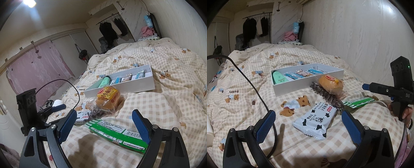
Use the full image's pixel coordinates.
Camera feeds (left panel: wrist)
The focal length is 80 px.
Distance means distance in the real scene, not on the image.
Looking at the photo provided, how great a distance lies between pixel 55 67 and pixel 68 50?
68.4 cm

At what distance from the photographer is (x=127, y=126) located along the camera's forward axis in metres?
0.133

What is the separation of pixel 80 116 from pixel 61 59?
6.458 feet

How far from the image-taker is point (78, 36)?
2200 mm

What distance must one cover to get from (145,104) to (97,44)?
3.145 meters

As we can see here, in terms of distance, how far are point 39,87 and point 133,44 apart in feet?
6.001

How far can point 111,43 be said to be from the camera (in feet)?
7.568

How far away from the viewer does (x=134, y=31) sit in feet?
5.191

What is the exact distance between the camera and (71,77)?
1902 mm

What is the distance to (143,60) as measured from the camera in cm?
39.1

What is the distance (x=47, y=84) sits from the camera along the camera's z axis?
1.394m

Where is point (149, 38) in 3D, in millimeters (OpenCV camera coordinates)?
(713, -789, 915)

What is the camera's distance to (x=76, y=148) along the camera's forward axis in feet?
0.273

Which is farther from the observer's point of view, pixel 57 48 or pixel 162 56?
pixel 57 48

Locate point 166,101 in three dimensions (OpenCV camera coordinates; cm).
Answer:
(11.9, 2.5, 11.7)

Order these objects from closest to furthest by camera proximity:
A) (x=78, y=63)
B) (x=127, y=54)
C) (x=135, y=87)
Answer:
(x=135, y=87), (x=127, y=54), (x=78, y=63)

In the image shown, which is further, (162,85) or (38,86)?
(38,86)
